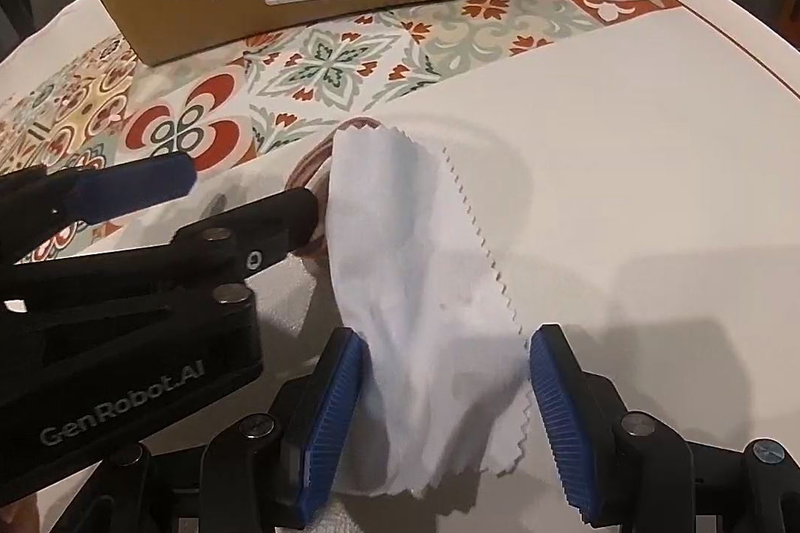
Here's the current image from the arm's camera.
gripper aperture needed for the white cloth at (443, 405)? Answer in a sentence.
I'd say 5.0cm.
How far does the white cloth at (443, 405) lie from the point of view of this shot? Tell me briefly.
11.7cm or so.
